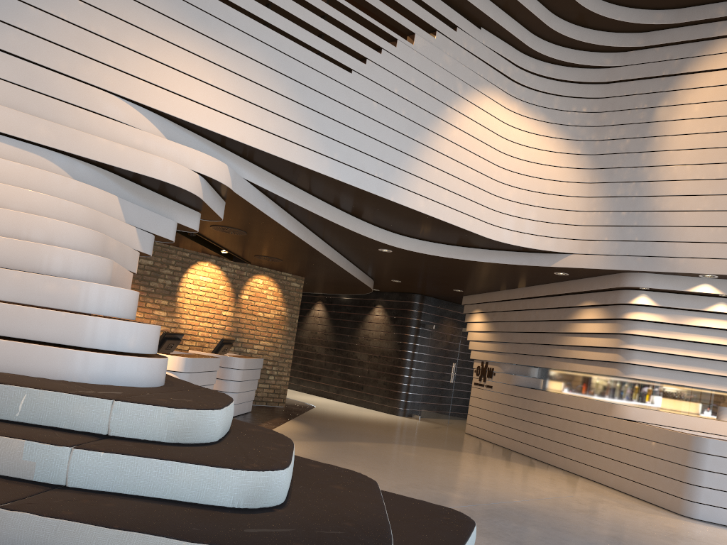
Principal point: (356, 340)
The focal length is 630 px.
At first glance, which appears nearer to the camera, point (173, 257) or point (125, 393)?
point (125, 393)

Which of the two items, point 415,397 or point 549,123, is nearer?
point 549,123

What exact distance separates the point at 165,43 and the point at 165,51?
0.06 metres

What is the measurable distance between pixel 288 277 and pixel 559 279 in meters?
5.13

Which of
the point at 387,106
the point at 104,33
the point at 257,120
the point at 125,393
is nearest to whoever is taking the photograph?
the point at 125,393

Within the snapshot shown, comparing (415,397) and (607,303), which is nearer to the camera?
(607,303)

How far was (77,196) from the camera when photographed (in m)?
4.33

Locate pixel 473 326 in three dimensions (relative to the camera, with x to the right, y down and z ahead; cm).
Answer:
(230, -28, 1232)

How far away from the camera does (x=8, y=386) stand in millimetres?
2778

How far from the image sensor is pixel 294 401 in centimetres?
1353

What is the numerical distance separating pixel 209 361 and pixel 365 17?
4311 mm

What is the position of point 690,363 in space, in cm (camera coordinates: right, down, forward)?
(410, 29, 769)

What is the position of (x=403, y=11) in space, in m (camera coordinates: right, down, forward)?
(0.50, -3.45, 6.56)

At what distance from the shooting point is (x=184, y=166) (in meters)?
5.01

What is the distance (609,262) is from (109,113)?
5761 mm

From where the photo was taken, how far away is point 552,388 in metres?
10.2

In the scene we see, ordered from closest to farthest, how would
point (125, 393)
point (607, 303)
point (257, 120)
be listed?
point (125, 393), point (257, 120), point (607, 303)

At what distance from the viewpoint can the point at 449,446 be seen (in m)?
9.81

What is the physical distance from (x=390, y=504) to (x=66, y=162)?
323cm

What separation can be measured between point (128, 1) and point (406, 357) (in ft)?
32.5

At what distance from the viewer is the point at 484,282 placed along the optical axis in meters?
10.4

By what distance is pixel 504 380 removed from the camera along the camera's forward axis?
11047 millimetres

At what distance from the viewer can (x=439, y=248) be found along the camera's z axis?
8.44 metres
